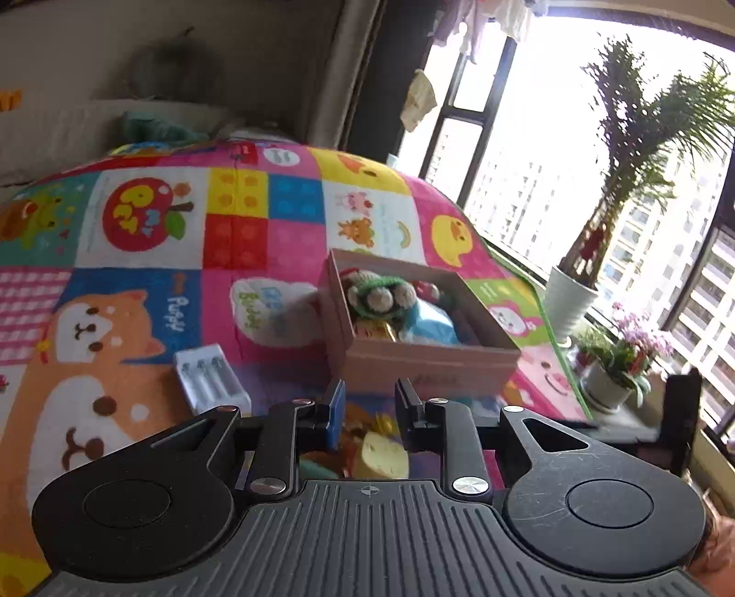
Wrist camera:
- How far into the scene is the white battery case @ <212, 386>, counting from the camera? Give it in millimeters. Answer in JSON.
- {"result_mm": 265}
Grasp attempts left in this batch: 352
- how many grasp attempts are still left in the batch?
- There are 352 grasp attempts left.
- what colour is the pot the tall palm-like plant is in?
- White
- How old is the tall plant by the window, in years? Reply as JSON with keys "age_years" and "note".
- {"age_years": null, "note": "can't tell the plant's age from a photo"}
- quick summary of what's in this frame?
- A black gripper faces a colourful patterned mat with an open box of small items on it, next to a large window with potted plants.
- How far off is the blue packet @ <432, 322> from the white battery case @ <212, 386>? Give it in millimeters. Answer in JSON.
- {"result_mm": 246}
